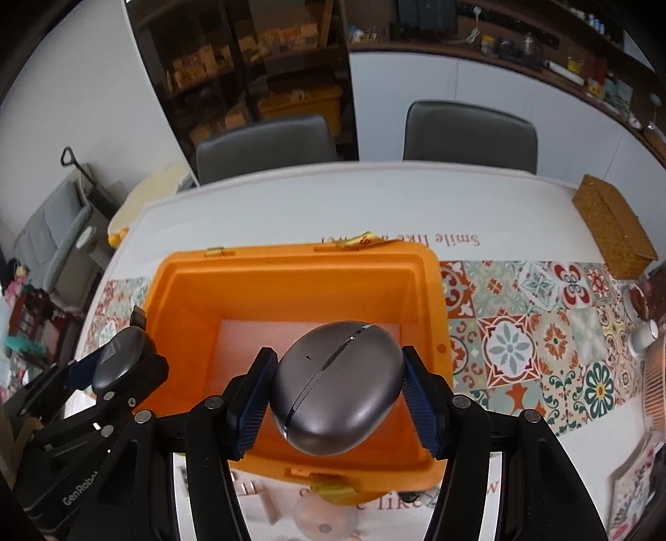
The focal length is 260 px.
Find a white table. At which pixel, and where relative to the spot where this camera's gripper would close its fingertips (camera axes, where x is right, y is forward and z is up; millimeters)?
[291, 200], offset (-94, 374, 215)

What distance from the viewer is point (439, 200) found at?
1.498 ft

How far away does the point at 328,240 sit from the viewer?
1.408 feet

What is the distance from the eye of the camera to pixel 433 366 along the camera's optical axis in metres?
0.162

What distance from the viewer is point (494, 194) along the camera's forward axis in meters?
0.454

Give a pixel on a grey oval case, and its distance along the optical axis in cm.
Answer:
(337, 387), 8.6 cm

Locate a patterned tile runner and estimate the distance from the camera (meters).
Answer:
(541, 333), 0.289 meters

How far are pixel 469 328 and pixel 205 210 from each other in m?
0.590

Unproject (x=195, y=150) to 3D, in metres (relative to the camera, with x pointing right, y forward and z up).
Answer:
(-0.737, 1.043, 0.709)

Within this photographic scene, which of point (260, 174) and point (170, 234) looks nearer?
point (170, 234)

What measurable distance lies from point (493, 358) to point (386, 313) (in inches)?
6.43

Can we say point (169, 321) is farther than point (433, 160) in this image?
No

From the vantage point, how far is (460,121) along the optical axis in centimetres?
47.2

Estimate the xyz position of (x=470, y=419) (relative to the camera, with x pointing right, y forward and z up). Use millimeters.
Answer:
(41, 63, -41)

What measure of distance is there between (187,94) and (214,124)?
23.4 cm

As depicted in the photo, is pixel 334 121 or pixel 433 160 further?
pixel 334 121

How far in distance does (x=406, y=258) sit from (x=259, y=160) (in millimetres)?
524

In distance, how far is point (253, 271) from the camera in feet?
0.801

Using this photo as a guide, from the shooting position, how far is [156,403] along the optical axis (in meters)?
0.205

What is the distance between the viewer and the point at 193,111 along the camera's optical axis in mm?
907
